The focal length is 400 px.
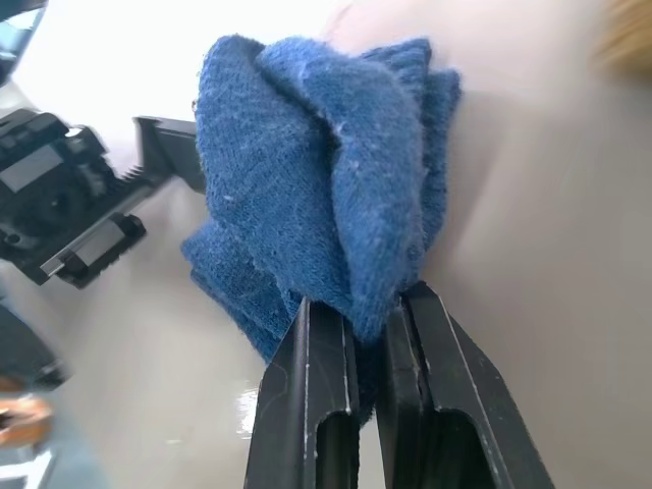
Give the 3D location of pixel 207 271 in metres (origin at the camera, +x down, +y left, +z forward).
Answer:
(0.007, 0.030, 0.108)

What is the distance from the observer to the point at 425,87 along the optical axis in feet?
0.382

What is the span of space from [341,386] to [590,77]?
100 millimetres

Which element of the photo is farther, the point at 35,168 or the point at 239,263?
the point at 35,168

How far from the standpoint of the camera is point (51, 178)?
0.154 metres

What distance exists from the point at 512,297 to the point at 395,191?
0.053 m

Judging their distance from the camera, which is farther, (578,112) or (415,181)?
(578,112)

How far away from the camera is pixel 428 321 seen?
0.068m

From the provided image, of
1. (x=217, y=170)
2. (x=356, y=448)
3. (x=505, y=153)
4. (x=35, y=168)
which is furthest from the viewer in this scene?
(x=35, y=168)

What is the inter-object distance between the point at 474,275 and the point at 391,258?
4.9 centimetres

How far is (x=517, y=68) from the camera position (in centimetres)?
11.2

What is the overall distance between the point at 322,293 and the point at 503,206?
0.061 metres

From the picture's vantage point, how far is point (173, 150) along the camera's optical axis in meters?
0.179

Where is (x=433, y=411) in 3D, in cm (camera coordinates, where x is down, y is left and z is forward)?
(2.4, -1.7, 5.9)

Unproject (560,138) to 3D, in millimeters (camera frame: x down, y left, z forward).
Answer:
(-27, -61, 102)

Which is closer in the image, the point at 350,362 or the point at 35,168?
the point at 350,362

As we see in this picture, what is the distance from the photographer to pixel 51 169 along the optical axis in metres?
0.153

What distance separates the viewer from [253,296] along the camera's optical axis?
10.4 centimetres

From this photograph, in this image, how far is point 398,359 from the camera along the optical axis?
0.209ft

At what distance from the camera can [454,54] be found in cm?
12.4

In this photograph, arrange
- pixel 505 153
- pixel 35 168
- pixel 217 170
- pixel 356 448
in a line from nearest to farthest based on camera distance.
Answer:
pixel 356 448 < pixel 217 170 < pixel 505 153 < pixel 35 168

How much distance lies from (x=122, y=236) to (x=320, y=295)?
0.444ft

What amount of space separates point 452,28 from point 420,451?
0.123m
